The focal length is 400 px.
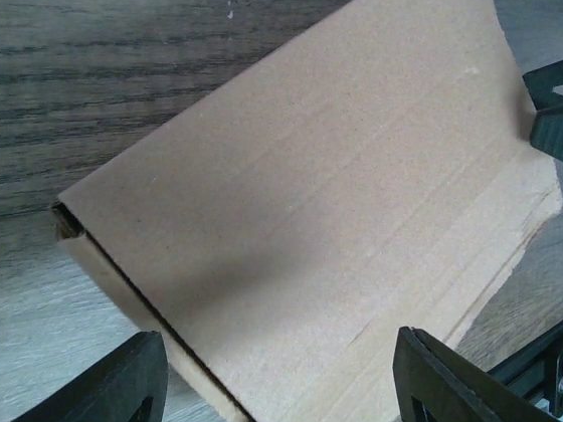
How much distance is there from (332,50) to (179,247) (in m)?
0.077

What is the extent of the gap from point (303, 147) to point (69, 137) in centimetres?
8.1

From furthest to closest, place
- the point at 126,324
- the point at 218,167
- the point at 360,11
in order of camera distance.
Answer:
the point at 126,324
the point at 360,11
the point at 218,167

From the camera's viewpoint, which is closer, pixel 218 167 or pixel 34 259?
pixel 218 167

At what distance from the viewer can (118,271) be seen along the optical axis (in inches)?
3.85

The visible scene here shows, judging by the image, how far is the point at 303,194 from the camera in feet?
0.394

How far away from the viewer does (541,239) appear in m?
0.318

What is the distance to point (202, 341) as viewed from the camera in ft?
0.349

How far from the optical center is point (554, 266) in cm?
33.8

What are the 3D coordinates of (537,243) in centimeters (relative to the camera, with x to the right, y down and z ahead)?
(20.6, 2.6, 31.6)

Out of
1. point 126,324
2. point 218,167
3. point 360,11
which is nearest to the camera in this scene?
point 218,167

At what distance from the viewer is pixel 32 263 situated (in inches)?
5.22

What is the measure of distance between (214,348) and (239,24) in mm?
126

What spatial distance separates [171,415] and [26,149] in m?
0.121

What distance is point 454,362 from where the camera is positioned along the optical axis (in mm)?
73

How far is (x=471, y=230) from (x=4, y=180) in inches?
6.63

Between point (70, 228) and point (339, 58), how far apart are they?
0.093 metres

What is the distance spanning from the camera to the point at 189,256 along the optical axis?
10.5 centimetres

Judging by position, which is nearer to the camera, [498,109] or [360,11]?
[360,11]

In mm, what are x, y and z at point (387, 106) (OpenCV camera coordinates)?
(36, -36, 134)

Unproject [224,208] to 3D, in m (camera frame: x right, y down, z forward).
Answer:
(-0.016, -0.001, 0.109)

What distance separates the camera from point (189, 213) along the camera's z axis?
105mm

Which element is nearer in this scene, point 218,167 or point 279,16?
point 218,167
